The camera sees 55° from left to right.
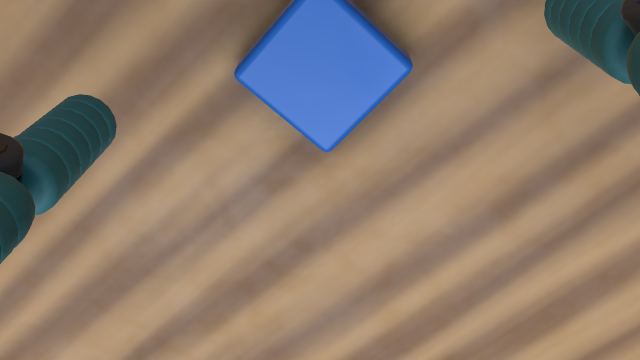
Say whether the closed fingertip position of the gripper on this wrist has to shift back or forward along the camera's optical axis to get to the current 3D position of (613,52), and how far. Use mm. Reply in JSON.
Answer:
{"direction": "back", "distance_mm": 58}

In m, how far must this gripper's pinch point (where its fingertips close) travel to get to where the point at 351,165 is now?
0.149

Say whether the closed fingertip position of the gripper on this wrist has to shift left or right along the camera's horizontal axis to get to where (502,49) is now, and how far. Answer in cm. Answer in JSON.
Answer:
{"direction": "right", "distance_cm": 7.7}

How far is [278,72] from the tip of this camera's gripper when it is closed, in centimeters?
12.2

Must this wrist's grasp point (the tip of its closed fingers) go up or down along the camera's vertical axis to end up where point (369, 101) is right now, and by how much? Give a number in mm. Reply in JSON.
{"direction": "up", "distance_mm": 39}

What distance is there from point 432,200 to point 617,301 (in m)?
0.128

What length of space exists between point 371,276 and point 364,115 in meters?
0.106

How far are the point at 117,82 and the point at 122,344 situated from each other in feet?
0.559

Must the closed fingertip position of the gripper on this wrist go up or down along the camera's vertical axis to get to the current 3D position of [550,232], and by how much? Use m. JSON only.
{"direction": "down", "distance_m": 0.026}

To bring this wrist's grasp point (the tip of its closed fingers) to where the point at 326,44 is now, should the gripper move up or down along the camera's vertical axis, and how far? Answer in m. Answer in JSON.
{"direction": "up", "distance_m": 0.062}

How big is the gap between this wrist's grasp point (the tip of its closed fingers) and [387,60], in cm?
12.0

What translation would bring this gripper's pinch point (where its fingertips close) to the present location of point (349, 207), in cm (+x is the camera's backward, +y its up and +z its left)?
(-16.0, -1.2, -0.7)

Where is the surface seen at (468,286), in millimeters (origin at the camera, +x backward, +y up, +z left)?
(-348, -61, -85)

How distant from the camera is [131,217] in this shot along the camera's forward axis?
0.334 meters

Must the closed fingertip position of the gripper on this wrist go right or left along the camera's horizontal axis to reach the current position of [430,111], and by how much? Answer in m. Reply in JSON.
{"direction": "right", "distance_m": 0.046}

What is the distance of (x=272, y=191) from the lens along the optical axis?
0.323 meters

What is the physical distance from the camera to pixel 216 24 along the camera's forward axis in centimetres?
28.3

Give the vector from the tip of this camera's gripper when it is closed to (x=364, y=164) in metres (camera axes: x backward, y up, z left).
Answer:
(-0.147, 0.011, -0.015)

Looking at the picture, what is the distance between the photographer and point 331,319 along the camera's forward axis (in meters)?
0.362

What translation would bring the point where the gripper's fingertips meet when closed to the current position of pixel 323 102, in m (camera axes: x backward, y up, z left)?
(-0.114, 0.038, 0.007)
